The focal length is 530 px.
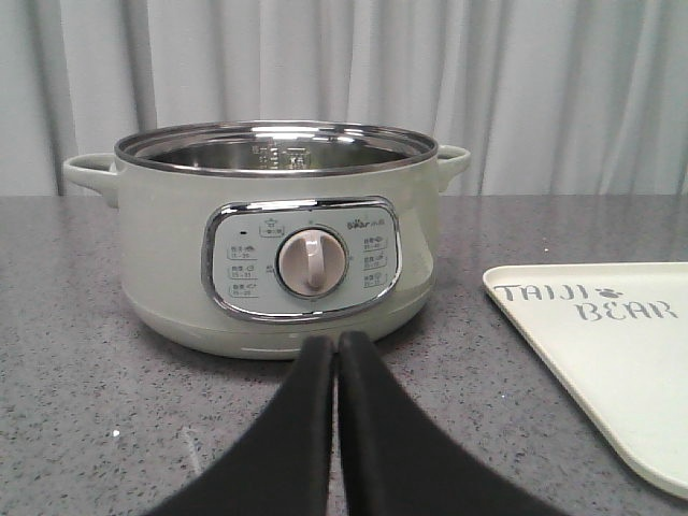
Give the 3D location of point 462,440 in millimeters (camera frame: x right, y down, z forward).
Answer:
(72, 111, 292)

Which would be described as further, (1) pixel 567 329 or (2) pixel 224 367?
(1) pixel 567 329

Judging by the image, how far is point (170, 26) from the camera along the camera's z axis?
2.320 feet

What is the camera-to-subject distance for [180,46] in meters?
0.717

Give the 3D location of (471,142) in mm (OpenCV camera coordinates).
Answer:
(209, -140, 792)

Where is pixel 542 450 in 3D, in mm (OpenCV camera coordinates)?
(112, 114, 284)

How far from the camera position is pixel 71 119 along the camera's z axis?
2.483 feet

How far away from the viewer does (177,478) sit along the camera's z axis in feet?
0.866

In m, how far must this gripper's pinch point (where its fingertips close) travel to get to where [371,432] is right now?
0.044

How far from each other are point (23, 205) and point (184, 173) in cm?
53.8

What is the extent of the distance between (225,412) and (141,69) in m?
0.582

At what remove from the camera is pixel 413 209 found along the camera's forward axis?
0.347m

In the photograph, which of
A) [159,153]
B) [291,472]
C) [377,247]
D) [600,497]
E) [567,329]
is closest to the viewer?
[291,472]

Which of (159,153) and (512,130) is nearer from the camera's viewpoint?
(159,153)

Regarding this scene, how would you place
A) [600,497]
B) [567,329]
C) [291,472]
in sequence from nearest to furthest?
[291,472]
[600,497]
[567,329]

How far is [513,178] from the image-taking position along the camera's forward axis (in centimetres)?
80.2

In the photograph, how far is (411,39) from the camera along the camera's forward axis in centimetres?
74.5

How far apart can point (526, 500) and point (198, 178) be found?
0.270m

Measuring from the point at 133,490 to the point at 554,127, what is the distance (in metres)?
0.721

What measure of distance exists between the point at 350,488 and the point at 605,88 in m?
0.831

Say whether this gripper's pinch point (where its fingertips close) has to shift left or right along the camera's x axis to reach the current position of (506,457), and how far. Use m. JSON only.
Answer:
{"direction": "right", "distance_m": 0.092}

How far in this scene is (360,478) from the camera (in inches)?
2.83

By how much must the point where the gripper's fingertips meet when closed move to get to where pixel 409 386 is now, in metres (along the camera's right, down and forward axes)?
(0.050, 0.065, 0.218)

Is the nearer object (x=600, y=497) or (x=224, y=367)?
(x=600, y=497)

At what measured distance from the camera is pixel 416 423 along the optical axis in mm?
80

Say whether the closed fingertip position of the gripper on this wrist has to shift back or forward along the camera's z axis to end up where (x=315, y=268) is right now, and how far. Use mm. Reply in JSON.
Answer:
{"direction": "forward", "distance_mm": 176}

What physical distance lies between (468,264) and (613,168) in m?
0.413
